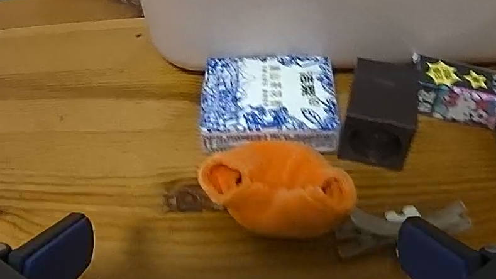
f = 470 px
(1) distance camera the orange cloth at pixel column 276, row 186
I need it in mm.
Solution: The depth is 187 mm.
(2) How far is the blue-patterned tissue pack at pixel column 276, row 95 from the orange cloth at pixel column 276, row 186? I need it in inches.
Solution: My estimate is 2.0 in.
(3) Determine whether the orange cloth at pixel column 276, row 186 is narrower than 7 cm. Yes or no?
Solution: yes
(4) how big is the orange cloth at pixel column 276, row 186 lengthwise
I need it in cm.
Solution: I make the orange cloth at pixel column 276, row 186 about 6.4 cm.
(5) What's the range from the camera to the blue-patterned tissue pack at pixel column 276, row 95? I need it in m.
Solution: Close to 0.220 m.
